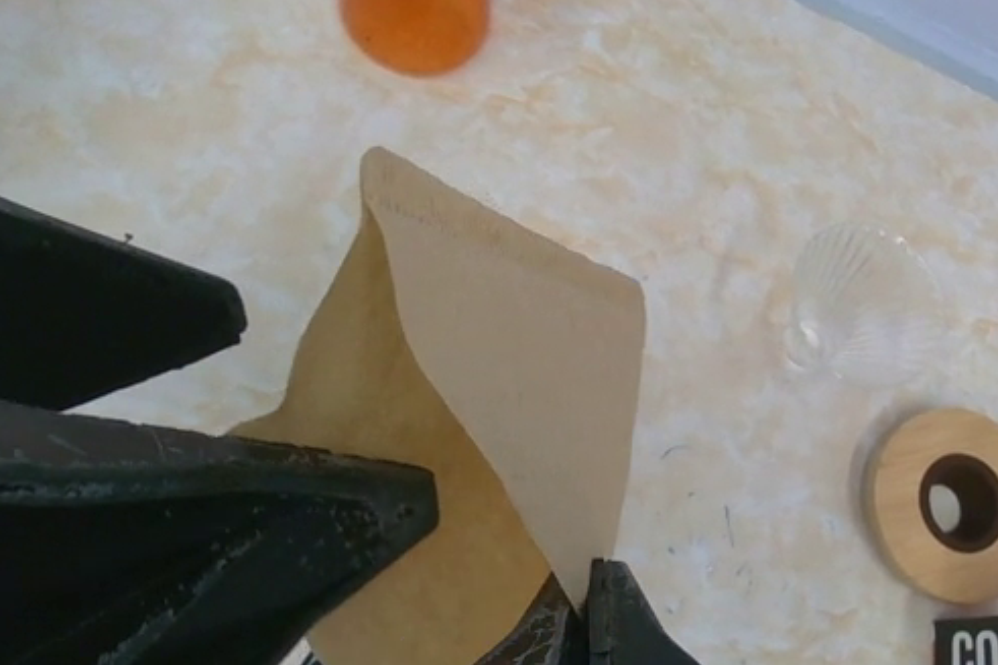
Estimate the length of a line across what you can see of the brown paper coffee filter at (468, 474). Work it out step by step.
Physical span ≈ 5.7 cm
Opposite edges: (288, 388), (613, 543)
Apparent span = √((613 - 288)² + (543 - 388)²) = 360 px
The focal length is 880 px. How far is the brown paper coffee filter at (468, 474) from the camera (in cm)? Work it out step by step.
Depth = focal length × physical span / apparent span = 880 × 5.7 / 360 = 13.9 cm
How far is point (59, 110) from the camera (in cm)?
47.6
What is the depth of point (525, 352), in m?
0.143
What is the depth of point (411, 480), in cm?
13.9
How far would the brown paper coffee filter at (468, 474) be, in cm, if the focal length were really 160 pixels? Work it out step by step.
Depth = focal length × physical span / apparent span = 160 × 5.7 / 360 = 2.5 cm
